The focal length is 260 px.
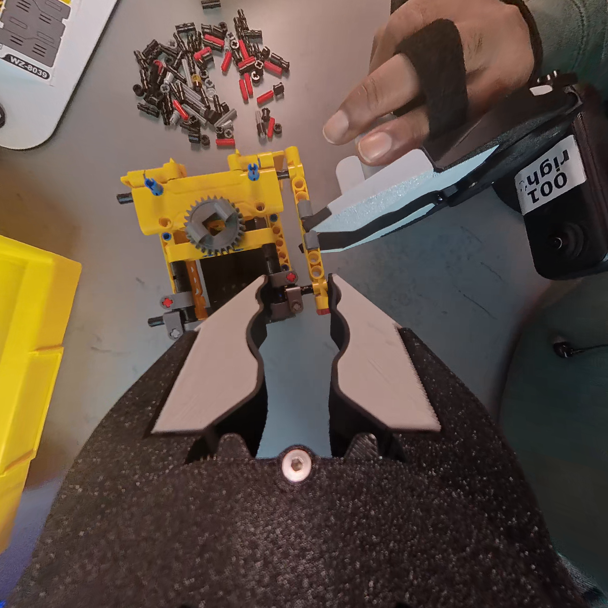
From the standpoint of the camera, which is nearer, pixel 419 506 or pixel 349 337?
pixel 419 506

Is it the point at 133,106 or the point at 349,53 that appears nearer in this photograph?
the point at 133,106

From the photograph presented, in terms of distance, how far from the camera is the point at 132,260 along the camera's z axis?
8.50 inches

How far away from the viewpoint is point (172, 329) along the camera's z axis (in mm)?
131

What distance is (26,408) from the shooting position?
0.166m

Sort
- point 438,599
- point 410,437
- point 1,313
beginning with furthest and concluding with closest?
point 1,313 > point 410,437 > point 438,599

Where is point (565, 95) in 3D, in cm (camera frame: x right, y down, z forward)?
(12.4, -9.9, 12.1)

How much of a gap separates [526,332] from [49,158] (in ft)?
1.495

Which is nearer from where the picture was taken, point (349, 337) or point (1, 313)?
point (349, 337)

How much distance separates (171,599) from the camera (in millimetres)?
37

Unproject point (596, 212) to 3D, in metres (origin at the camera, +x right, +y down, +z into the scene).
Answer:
(0.159, -0.050, 0.139)

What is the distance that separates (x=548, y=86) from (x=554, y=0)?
0.053m

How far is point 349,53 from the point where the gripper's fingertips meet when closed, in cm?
23.9

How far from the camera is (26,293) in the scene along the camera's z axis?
160mm

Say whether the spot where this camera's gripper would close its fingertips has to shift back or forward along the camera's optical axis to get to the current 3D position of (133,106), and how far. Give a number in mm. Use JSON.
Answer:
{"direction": "forward", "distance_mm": 63}

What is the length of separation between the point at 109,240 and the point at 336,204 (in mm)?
199

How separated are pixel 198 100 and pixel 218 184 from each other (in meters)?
0.154

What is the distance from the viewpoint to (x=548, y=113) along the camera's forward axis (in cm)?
11.7

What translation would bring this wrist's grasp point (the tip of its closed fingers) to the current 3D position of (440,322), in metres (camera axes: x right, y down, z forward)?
(0.135, 0.032, 0.099)

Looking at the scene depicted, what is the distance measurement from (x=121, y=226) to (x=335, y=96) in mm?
224

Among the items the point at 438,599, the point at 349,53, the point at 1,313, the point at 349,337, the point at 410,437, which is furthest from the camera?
the point at 349,53

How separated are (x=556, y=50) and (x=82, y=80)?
12.99 inches

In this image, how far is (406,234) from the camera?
24.7 centimetres

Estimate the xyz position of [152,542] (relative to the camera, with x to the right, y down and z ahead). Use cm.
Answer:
(-2.5, 3.9, 4.2)

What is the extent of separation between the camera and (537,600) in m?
0.037

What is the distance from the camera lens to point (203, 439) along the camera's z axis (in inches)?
2.42

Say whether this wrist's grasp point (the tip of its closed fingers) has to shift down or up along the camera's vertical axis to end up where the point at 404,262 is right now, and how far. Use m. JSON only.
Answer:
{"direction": "up", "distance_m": 0.026}
